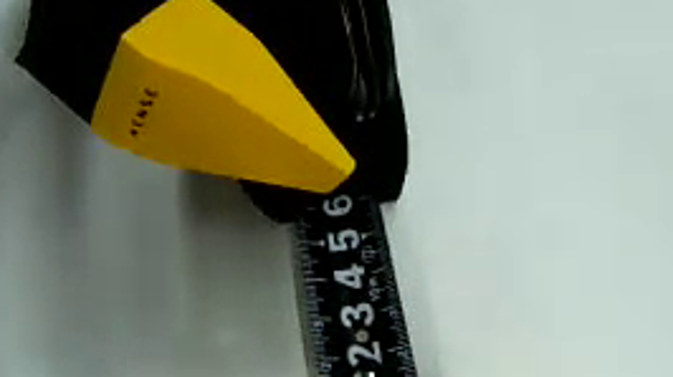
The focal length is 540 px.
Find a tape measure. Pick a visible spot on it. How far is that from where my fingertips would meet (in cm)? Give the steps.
Where the fingertips would meet: at (396, 374), depth ≈ 12.5 cm
Tape measure: at (355, 327), depth ≈ 11.7 cm
Forward = object depth - fingertip depth = 11.7 - 12.5 = -0.8 cm
Right of the fingertips ≈ -1.0 cm
Down from the fingertips ≈ -1.6 cm
Straight-line distance = √(forward² + right² + down²) = √((-0.8)² + (-1.0)² + (-1.6)²) = 2.0 cm
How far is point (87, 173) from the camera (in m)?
0.171
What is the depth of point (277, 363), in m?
0.135
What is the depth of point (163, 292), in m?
0.147
